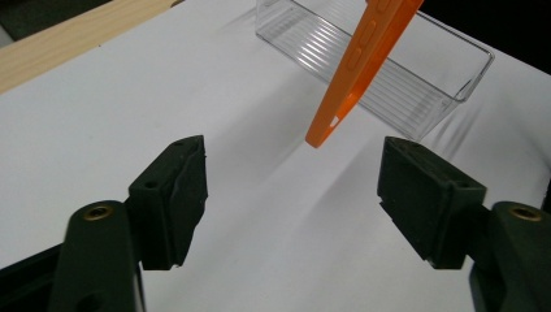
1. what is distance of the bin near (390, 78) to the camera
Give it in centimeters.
36.5 centimeters
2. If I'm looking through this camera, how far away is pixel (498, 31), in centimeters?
48.1 centimeters
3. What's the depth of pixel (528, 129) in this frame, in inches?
13.7 inches
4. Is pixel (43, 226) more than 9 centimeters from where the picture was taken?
yes
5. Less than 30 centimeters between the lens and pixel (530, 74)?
no
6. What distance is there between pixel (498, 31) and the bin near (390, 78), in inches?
11.2 inches
